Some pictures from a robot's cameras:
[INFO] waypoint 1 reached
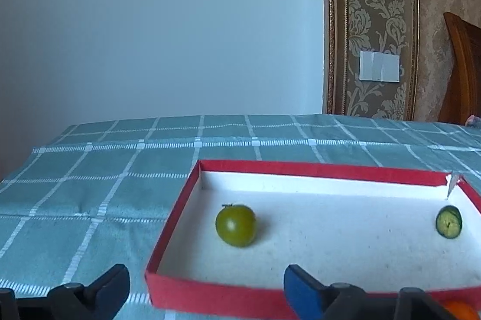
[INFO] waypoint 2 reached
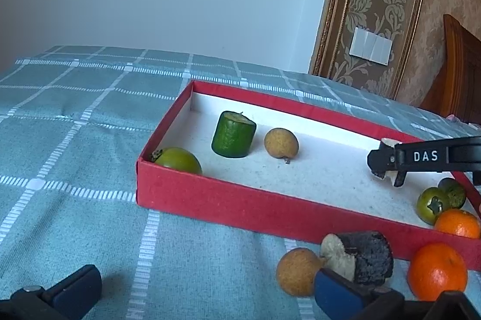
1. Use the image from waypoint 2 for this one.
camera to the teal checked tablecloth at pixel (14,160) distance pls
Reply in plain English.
About 0.227 m from the camera.
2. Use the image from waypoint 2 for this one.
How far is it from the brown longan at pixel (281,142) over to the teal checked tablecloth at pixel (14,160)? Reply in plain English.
0.223 m or so.
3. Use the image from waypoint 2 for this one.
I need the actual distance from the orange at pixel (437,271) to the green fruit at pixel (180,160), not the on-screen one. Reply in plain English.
0.176 m or so.
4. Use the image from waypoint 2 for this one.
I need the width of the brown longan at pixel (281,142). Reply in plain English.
Something like 0.032 m.
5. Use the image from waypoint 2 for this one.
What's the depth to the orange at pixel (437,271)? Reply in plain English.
It's 0.157 m away.
